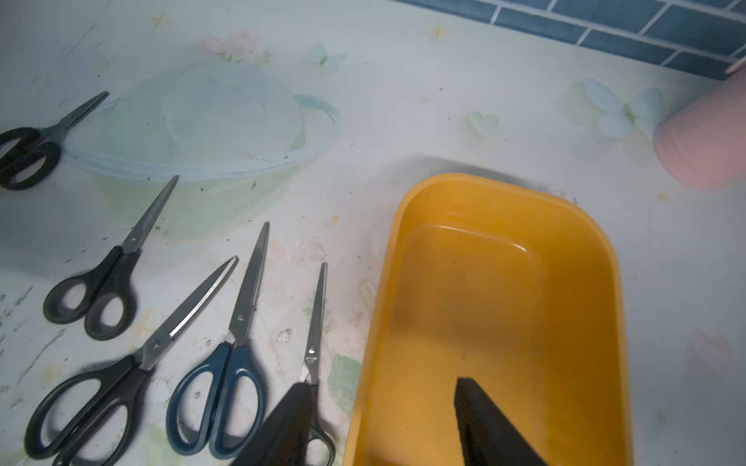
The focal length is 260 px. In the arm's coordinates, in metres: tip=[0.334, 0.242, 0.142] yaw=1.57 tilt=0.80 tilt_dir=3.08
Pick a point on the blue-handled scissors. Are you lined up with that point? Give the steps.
Blue-handled scissors: pixel (231, 364)
Going straight down, the gripper lands at: (368, 361)
Offset right in the image ~ -0.108 m
Offset up in the image ~ -0.002 m
Image right, in the arm's axes = (cos(yaw), sin(yaw)) = (cos(1.57), sin(1.57)) = (0.001, 1.000)
Image up, in the arm's axes = (-sin(yaw), cos(yaw)) = (-1.000, 0.001)
Move = offset right * image right + offset up * image up = -0.108 * (0.001, 1.000) + (-0.002) * (-1.000, 0.001) = (0.002, -0.108) m
Goal = tip + move = (0.334, 0.242) + (0.002, -0.108) = (0.336, 0.134) m
Length of the move = sqrt(0.002**2 + (-0.108)**2) = 0.108 m
Lined up (within 0.02 m)? 0.108 >= 0.02, so no
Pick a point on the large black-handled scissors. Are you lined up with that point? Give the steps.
Large black-handled scissors: pixel (122, 379)
Going straight down, the gripper lands at: (368, 361)
Offset right in the image ~ -0.185 m
Offset up in the image ~ -0.011 m
Image right, in the arm's axes = (cos(yaw), sin(yaw)) = (cos(1.57), sin(1.57)) = (0.001, 1.000)
Image up, in the arm's axes = (-sin(yaw), cos(yaw)) = (-1.000, 0.001)
Move = offset right * image right + offset up * image up = -0.185 * (0.001, 1.000) + (-0.011) * (-1.000, 0.001) = (0.011, -0.185) m
Goal = tip + move = (0.334, 0.242) + (0.011, -0.185) = (0.345, 0.057) m
Length of the move = sqrt(0.011**2 + (-0.185)**2) = 0.185 m
Lined up (within 0.02 m)? 0.185 >= 0.02, so no
